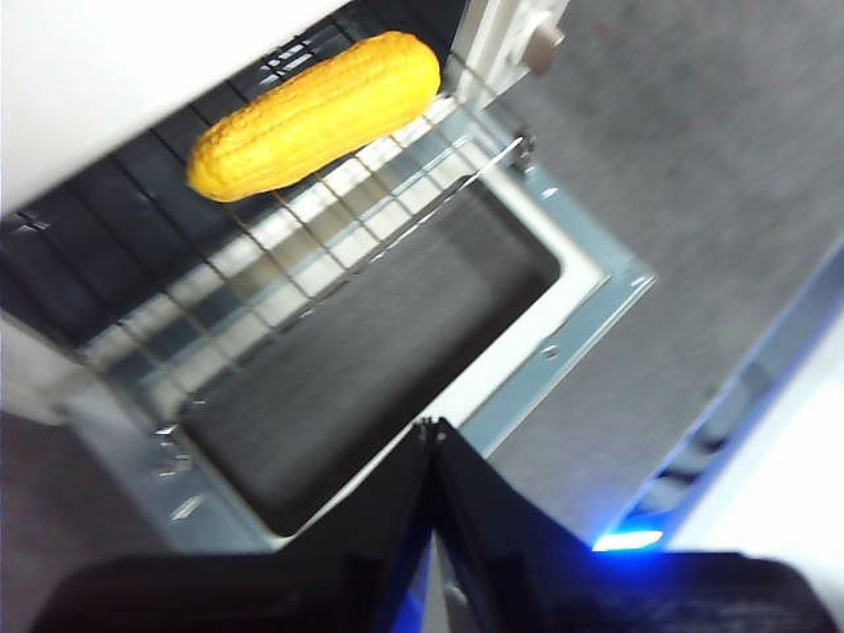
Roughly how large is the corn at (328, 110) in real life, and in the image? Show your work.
Real size ~ 13.8 cm
Endpoints: (189, 184), (434, 55)
Size in the image = sqrt((434 - 189)**2 + (184 - 55)**2) = 277 px
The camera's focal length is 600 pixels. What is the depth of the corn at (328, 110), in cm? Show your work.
Depth = focal length * real size / size in the image = 600 * 13.8 / 277 = 29.9 cm
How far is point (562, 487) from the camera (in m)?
0.36
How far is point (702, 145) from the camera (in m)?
0.46
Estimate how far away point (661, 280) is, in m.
0.42
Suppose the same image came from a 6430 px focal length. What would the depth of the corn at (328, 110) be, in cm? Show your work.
Depth = focal length * real size / size in the image = 6430 * 13.8 / 277 = 320.3 cm
